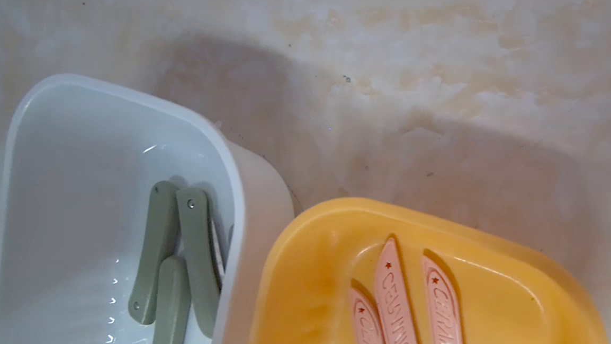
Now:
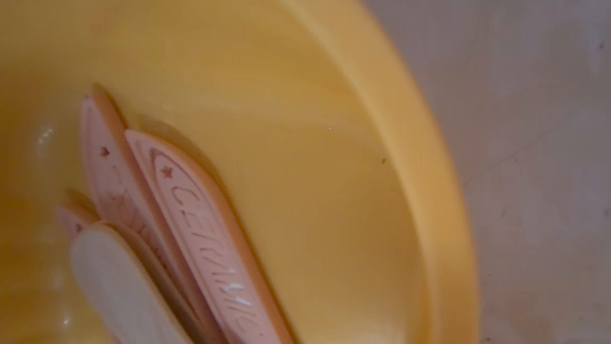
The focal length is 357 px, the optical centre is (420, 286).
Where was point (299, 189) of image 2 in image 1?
[481, 303]
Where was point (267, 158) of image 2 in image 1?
[467, 285]
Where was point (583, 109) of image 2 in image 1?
out of view
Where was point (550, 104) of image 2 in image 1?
out of view
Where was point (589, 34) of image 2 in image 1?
out of view
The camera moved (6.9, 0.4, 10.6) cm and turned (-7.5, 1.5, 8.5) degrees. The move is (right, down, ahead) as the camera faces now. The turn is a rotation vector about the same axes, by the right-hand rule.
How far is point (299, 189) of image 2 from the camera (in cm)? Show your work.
Same point in image 1: (481, 303)
Lens distortion: small, but non-square pixels can throw off triangulation
Estimated depth ≈ 11.3 cm
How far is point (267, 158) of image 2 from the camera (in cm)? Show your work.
Same point in image 1: (467, 285)
Lens distortion: small, but non-square pixels can throw off triangulation
Estimated depth ≈ 11.2 cm
